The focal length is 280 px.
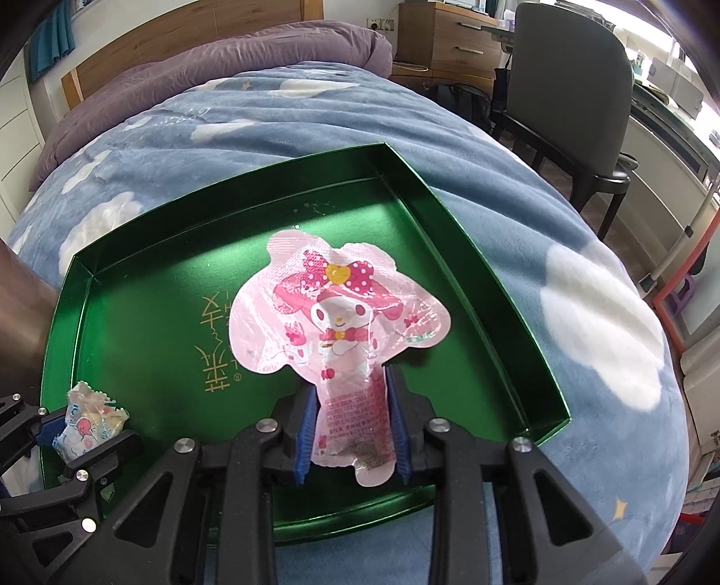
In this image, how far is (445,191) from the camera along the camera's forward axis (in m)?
0.20

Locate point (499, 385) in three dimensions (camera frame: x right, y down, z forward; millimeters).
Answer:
(75, 42, 121)

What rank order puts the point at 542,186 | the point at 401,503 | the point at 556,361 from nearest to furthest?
1. the point at 401,503
2. the point at 556,361
3. the point at 542,186

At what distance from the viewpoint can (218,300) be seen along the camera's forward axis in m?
0.16

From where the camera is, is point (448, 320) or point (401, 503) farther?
point (448, 320)

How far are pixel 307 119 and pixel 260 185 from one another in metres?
0.18

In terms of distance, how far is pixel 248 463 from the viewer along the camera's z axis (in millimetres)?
60

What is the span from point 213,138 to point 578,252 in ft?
1.40

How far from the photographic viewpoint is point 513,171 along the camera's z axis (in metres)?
0.23

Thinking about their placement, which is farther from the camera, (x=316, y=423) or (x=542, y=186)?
(x=542, y=186)

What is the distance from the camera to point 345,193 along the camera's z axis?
0.672ft

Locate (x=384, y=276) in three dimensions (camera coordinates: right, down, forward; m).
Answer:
(0.015, -0.012, 0.126)

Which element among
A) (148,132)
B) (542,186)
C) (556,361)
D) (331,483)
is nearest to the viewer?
(331,483)

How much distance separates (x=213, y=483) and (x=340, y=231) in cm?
16.2

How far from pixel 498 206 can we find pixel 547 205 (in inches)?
2.29

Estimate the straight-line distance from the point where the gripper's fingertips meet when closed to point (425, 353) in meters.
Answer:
0.04

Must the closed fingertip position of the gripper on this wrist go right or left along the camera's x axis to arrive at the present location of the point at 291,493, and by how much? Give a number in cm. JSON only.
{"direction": "left", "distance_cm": 2.7}

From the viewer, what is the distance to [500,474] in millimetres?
62

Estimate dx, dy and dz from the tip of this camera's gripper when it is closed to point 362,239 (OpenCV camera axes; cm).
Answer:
(0.6, -7.7, 4.9)

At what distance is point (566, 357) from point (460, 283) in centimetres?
8.1

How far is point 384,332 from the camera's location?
120 mm

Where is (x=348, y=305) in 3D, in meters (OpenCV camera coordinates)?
(-0.001, 0.001, 0.117)

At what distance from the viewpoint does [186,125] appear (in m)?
0.34

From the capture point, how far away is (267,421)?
3.09 inches

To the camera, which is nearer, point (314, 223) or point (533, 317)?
point (533, 317)

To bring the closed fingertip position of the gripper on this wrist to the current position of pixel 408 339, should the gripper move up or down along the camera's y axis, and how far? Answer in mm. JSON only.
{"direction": "up", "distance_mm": 19}

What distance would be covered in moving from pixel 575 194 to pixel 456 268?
2.426 ft
